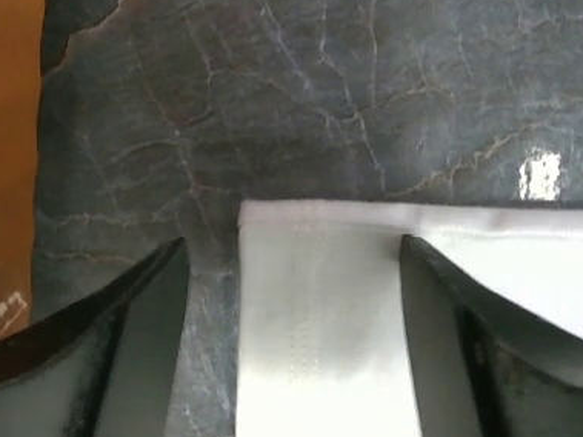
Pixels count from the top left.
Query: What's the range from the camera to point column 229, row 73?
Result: 14.7 cm
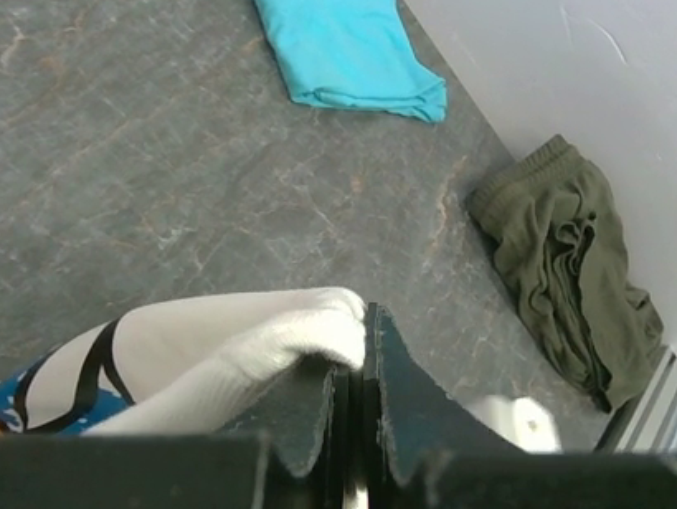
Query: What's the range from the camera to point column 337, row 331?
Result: 12.1 cm
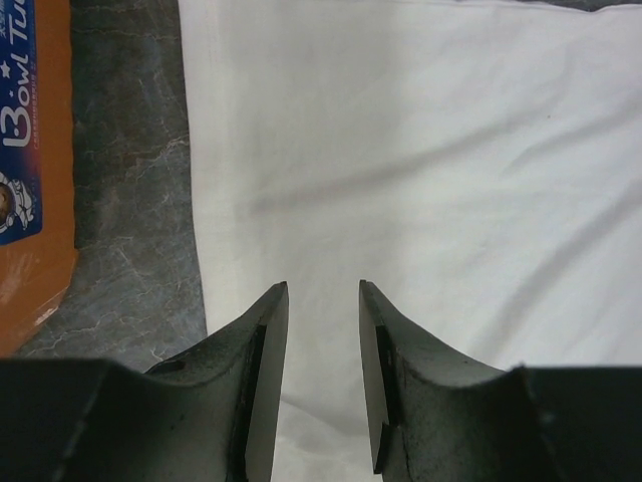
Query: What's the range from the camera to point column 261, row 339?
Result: 9.1 cm
